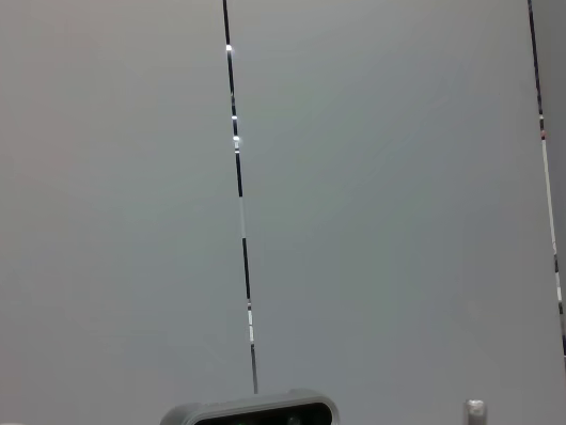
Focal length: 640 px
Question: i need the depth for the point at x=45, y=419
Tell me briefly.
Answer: It's 78.7 cm away.

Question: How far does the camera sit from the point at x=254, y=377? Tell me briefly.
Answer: Approximately 81.6 cm.

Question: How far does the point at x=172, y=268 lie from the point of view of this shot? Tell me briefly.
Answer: Roughly 81.1 cm.

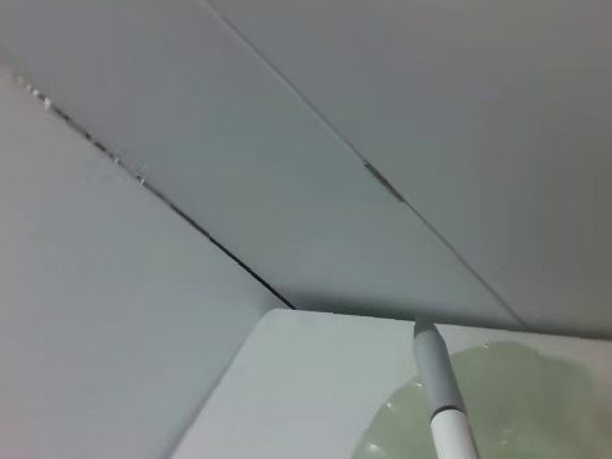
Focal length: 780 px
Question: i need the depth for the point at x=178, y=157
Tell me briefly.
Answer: It's 77.4 cm away.

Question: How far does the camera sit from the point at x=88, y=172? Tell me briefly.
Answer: Approximately 86.7 cm.

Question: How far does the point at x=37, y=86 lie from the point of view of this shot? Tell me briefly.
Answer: Roughly 81.8 cm.

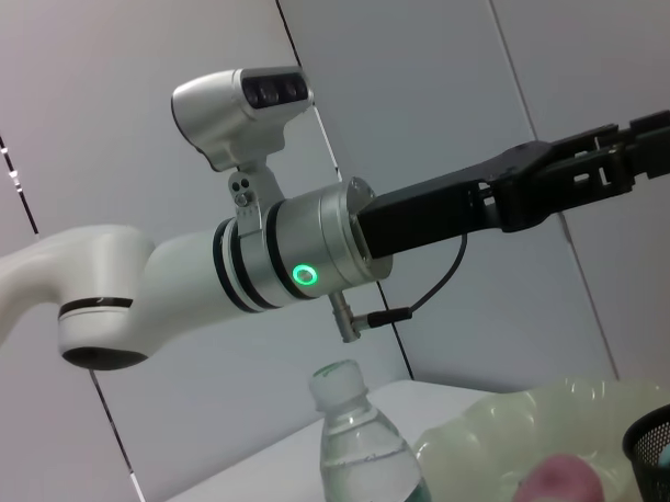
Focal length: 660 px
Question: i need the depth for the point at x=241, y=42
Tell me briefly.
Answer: It's 93.2 cm away.

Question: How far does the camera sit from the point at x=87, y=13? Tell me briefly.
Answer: Approximately 85.7 cm.

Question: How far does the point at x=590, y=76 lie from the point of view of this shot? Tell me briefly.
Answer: Roughly 52.9 cm.

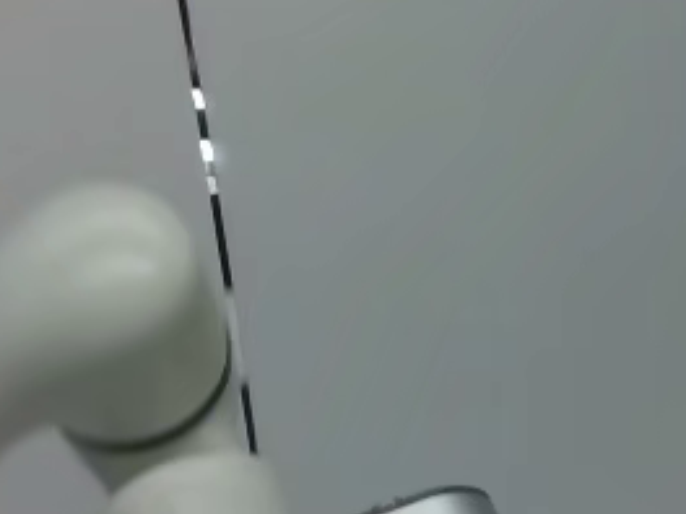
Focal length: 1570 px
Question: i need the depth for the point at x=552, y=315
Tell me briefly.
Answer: It's 85.0 cm away.

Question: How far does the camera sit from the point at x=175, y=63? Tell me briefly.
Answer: Approximately 84.9 cm.

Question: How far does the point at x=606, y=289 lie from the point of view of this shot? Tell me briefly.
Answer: Roughly 85.4 cm.

